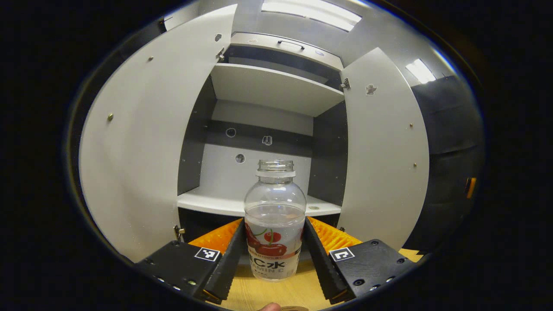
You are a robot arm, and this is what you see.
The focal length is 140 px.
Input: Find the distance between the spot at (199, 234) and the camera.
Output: 39.1 centimeters.
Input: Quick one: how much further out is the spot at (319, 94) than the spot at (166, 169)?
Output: 24.9 centimeters.
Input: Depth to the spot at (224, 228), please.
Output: 11.3 centimeters.
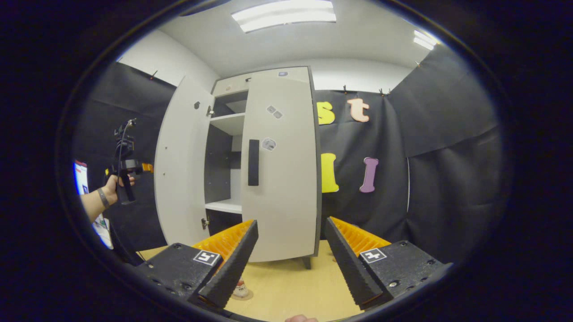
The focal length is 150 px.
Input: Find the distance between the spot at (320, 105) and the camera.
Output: 113.3 centimeters.
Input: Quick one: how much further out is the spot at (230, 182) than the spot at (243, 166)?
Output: 39.0 centimeters.
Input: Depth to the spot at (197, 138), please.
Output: 52.2 centimeters.
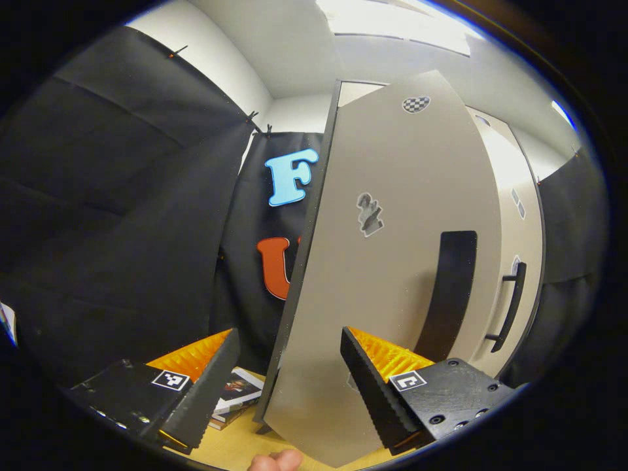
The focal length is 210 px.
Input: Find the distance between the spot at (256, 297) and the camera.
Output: 84.0 centimeters.
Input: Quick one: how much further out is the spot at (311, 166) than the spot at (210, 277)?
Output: 14.0 centimeters.
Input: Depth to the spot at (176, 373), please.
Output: 6.2 centimeters.
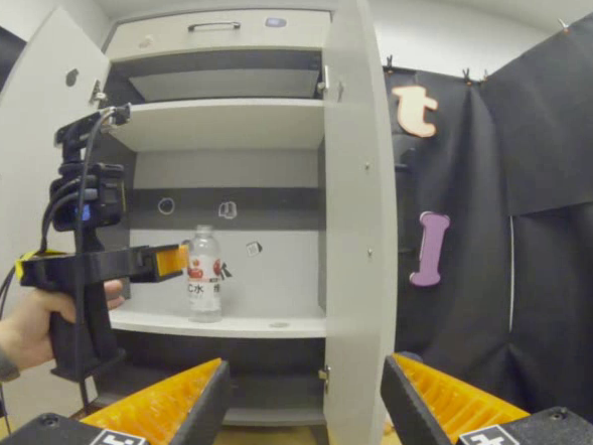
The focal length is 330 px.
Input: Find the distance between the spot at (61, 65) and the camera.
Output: 37.6 centimeters.
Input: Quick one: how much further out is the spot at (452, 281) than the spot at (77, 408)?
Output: 69.3 centimeters.
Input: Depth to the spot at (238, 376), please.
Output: 77.6 centimeters.
